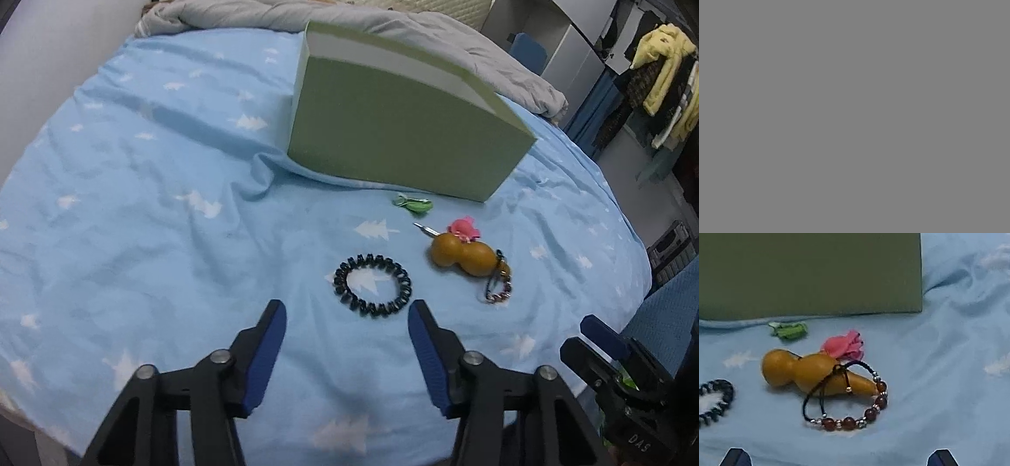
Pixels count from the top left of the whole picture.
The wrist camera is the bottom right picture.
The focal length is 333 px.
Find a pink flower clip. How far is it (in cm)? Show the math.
Location: (844, 343)
Edge pixels: (820, 349), (863, 344)
Apparent span = sqrt((863 - 820)^2 + (349 - 344)^2) = 43 px
Physical span: about 3.4 cm
Distance = focal length * physical span / apparent span = 333 * 3.4 / 43 = 26.3 cm
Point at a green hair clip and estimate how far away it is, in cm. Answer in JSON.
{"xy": [790, 331], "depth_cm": 28.2}
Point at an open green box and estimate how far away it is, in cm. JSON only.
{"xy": [806, 257], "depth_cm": 26.7}
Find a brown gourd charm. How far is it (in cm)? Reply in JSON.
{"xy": [812, 373], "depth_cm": 21.6}
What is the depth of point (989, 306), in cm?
26.6
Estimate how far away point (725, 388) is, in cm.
25.5
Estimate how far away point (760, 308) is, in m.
0.310
